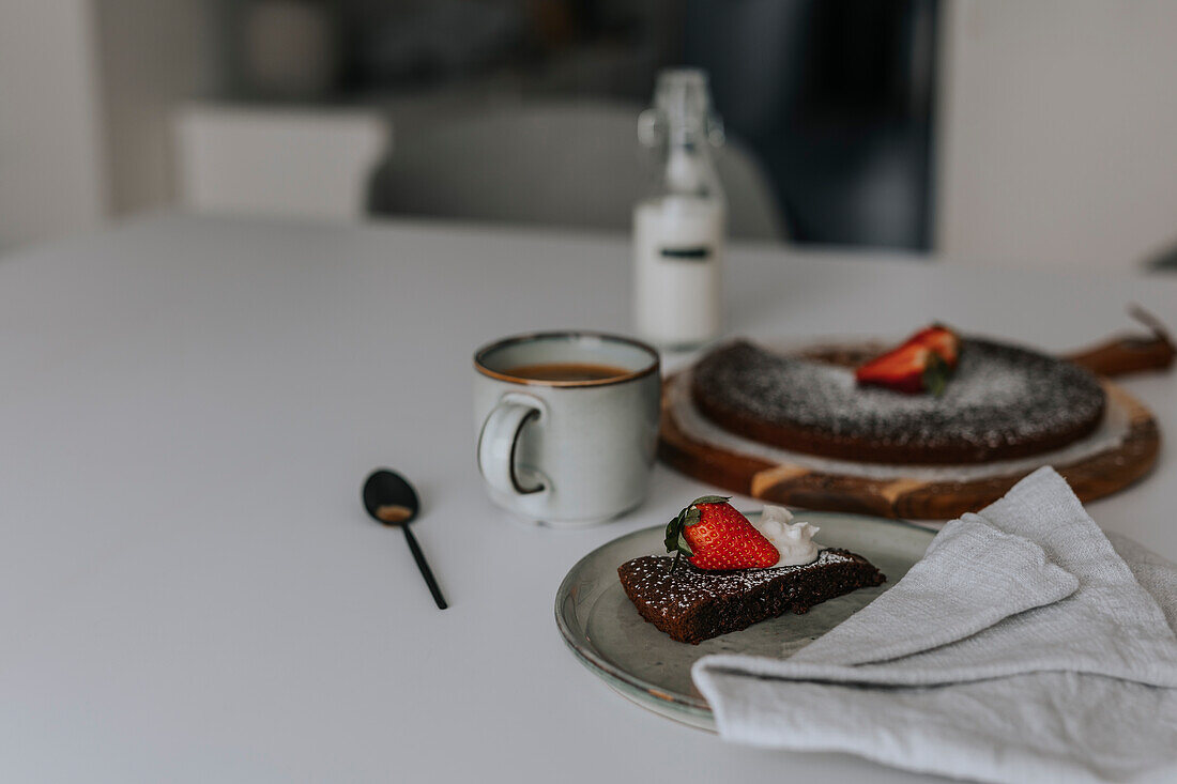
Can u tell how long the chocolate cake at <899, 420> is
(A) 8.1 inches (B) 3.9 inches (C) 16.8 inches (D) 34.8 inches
A
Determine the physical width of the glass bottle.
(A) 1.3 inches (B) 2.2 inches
B
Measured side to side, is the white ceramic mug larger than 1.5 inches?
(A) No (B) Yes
B
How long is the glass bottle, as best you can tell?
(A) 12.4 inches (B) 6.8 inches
B
